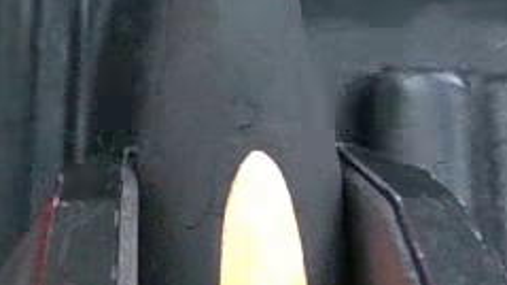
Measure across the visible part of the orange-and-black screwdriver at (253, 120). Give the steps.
True size ≈ 1.9 cm
Edges: (143, 120), (331, 120)
Size in the image = 331 − 143 = 188 px
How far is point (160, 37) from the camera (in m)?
0.089
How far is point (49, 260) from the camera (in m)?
0.071
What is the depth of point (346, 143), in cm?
10.7
